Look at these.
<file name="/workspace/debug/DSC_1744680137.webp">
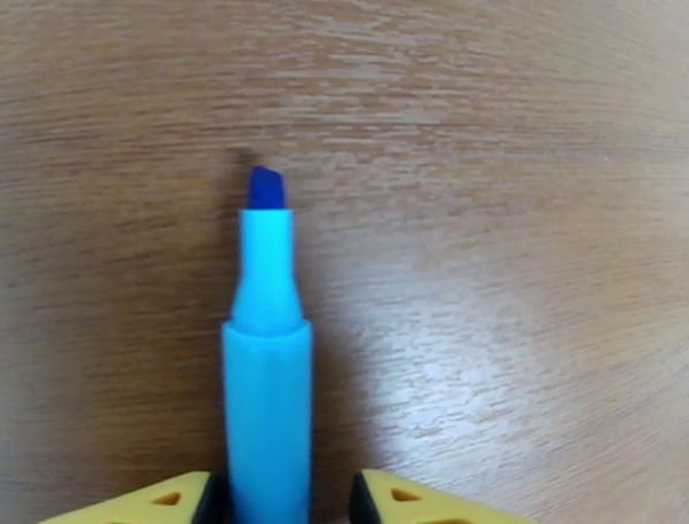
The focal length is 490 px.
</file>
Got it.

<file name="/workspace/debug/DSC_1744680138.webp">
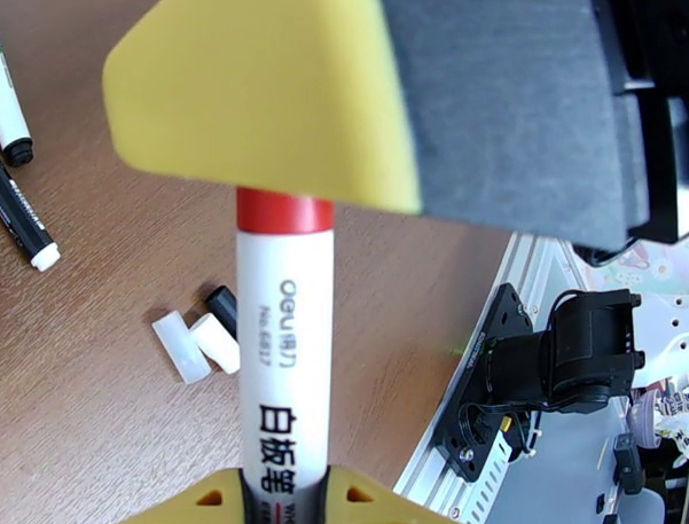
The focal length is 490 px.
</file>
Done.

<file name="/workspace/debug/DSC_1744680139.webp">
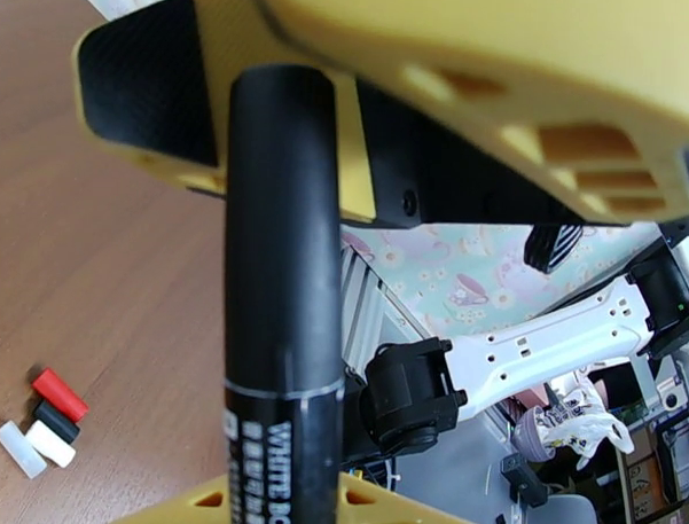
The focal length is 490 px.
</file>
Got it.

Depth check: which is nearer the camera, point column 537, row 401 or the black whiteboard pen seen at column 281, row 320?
the black whiteboard pen seen at column 281, row 320
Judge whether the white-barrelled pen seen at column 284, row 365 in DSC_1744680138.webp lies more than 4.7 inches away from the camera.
no
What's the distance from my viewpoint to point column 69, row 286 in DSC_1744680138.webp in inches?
8.0 inches
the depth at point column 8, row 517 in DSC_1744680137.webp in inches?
3.0 inches
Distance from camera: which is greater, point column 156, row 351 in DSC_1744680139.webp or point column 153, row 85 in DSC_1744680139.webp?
point column 156, row 351 in DSC_1744680139.webp
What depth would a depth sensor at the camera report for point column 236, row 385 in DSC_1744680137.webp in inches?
2.9 inches
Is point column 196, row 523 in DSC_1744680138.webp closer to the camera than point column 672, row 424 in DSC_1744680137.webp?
yes
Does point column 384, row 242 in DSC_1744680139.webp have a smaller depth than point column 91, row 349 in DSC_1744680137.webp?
no
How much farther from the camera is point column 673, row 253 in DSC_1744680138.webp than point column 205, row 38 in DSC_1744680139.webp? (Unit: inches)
19.7 inches
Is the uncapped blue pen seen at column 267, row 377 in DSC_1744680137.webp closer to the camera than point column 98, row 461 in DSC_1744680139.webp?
yes
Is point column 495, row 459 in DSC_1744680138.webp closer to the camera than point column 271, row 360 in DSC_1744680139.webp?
no
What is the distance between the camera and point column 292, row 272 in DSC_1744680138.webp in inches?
2.9 inches
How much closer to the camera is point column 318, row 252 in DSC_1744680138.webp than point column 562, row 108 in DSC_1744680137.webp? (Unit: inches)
1.0 inches
